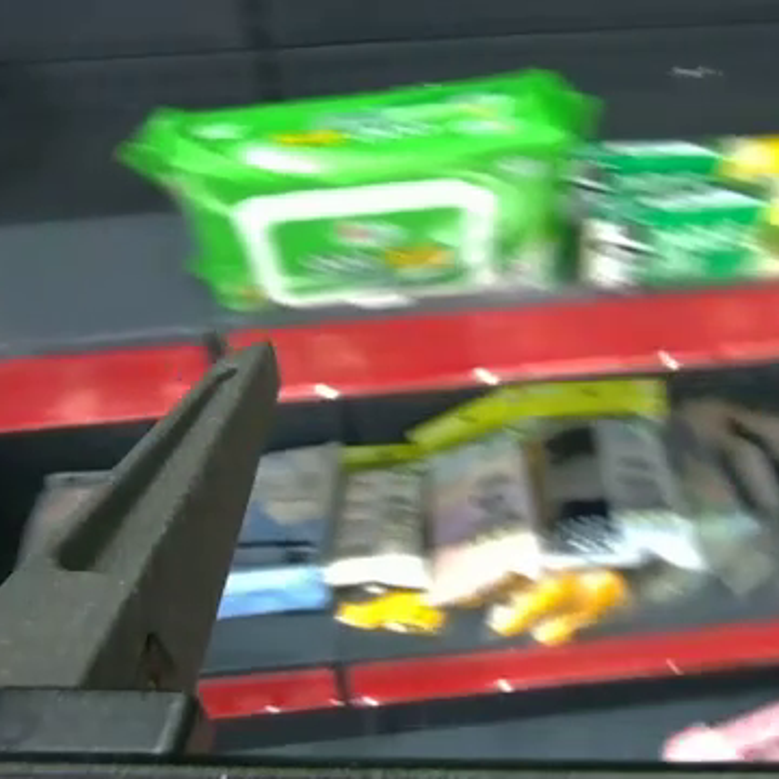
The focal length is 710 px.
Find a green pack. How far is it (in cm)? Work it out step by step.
Location: (366, 197)
Edges: (355, 96), (376, 302)
Apparent size = sqrt((376 - 355)**2 + (302 - 96)**2) = 207 px
Actual size ~ 10.6 cm
Distance = focal length * actual size / apparent size = 710 * 10.6 / 207 = 36.4 cm
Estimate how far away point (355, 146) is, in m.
0.334
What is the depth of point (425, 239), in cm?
36.1
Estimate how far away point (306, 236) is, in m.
0.346
